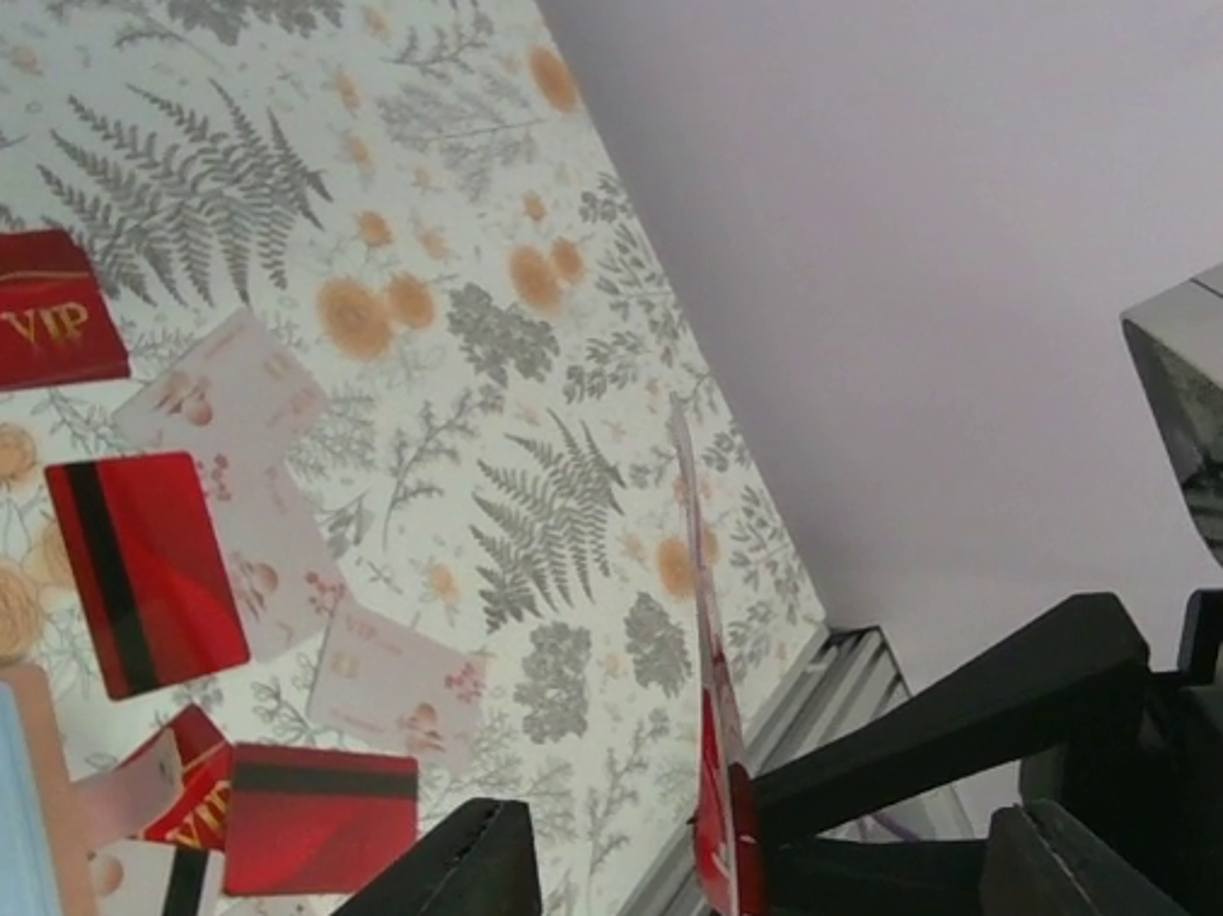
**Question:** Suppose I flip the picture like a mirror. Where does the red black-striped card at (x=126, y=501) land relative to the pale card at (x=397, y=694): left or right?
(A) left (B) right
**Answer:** (B) right

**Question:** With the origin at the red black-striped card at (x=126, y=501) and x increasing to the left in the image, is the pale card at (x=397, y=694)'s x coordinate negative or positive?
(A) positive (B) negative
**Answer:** (B) negative

